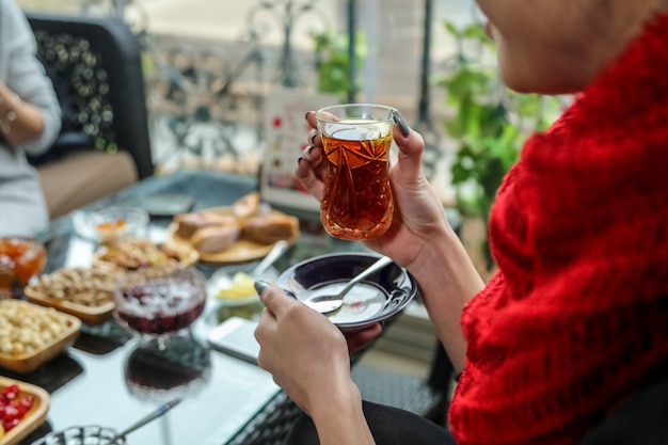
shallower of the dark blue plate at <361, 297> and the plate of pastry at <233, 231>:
The dark blue plate.
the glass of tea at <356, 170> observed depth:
86 cm.
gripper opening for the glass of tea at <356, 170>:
5 cm.
